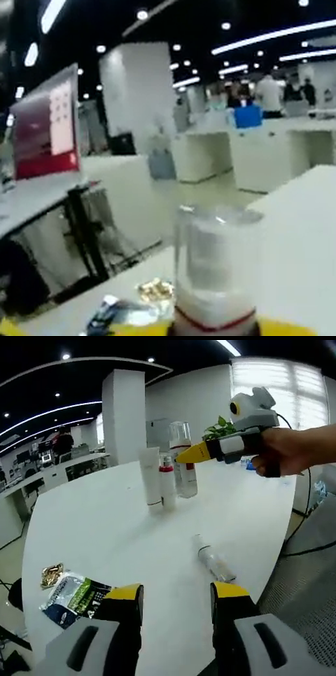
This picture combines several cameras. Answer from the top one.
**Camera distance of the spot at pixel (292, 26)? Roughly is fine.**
The depth is 426cm.

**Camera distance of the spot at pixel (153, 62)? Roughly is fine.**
The depth is 453cm.

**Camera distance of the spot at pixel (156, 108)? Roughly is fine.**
The depth is 457cm.

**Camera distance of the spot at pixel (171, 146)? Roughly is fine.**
The depth is 394cm.

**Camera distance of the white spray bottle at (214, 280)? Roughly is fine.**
The depth is 8cm.

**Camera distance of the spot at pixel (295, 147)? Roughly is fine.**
The depth is 248cm.

